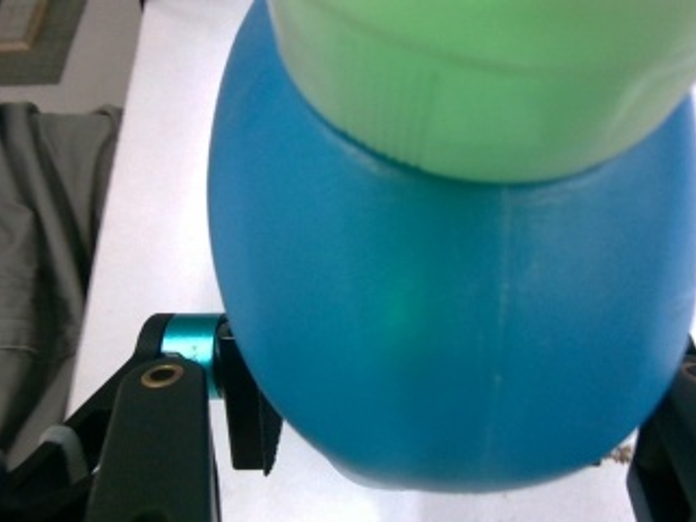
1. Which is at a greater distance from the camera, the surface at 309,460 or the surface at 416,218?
That would be the surface at 309,460.
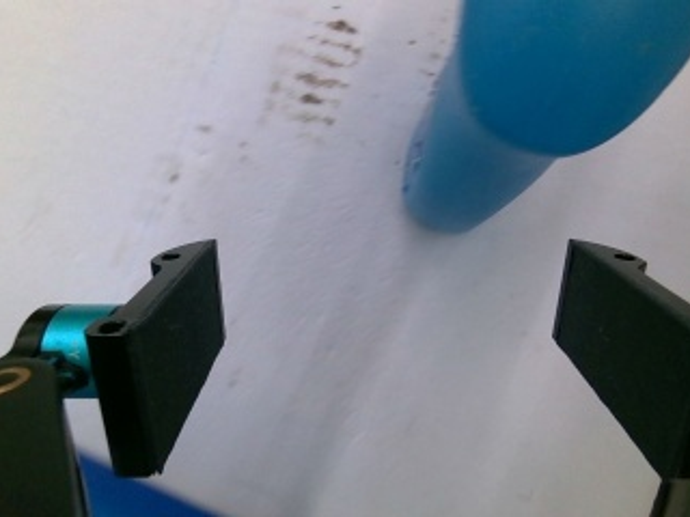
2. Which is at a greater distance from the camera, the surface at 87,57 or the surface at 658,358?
That would be the surface at 87,57.
